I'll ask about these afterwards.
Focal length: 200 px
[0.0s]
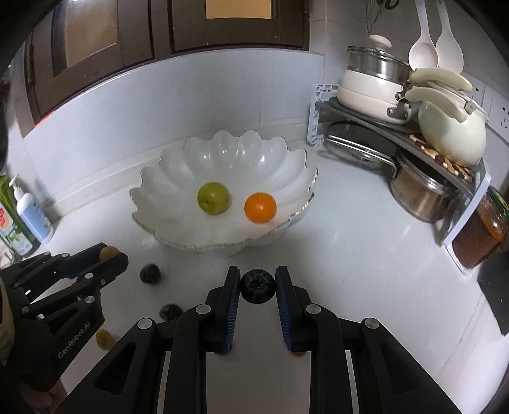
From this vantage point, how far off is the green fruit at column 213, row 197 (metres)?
That's 0.270m.
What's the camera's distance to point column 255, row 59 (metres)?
That's 0.320m.
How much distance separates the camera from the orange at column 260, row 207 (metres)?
0.264m from the camera.
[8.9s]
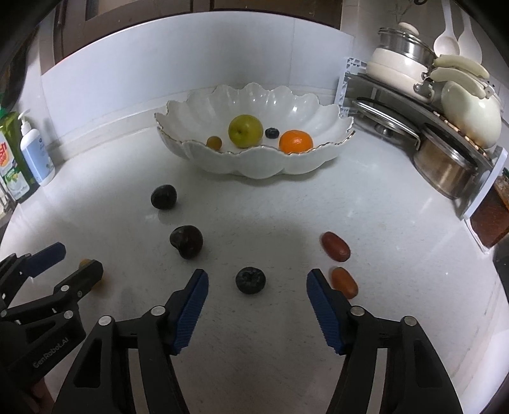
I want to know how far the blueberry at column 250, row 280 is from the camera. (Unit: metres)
Close to 0.140m.
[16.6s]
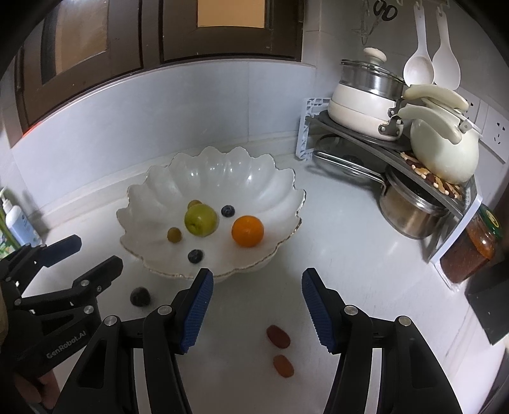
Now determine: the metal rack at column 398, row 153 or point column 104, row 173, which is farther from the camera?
It's point column 104, row 173.
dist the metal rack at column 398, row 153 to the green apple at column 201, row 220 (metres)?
About 0.363m, straight-line.
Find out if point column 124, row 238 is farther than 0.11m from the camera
yes
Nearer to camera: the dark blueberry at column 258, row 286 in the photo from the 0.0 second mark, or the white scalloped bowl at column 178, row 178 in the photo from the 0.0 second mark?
The dark blueberry is closer to the camera.
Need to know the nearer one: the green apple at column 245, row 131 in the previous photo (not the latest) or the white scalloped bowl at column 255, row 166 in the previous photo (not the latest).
Closer: the white scalloped bowl
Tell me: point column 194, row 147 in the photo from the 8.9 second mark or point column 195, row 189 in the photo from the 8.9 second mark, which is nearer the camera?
Going with point column 194, row 147 in the photo from the 8.9 second mark.
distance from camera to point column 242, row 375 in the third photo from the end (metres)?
Somewhere near 0.152m.
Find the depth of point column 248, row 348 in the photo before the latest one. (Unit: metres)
Roughly 0.117m from the viewpoint.
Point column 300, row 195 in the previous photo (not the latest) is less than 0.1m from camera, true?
no
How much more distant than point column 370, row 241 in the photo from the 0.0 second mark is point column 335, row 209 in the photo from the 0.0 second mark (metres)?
Point column 335, row 209 in the photo from the 0.0 second mark is farther by 0.049m.
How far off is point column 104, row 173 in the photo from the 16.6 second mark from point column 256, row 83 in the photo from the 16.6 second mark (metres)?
Somewhere around 0.390m.
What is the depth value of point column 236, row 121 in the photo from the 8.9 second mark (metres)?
Roughly 0.240m from the viewpoint.
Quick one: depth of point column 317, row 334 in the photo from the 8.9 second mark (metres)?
It's 0.124m away.
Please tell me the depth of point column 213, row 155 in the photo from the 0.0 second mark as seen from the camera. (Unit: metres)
Looks like 0.371m.
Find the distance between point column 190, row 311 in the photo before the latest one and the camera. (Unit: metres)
0.081m.
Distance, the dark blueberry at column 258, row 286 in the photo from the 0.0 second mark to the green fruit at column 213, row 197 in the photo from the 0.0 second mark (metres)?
Roughly 0.188m.
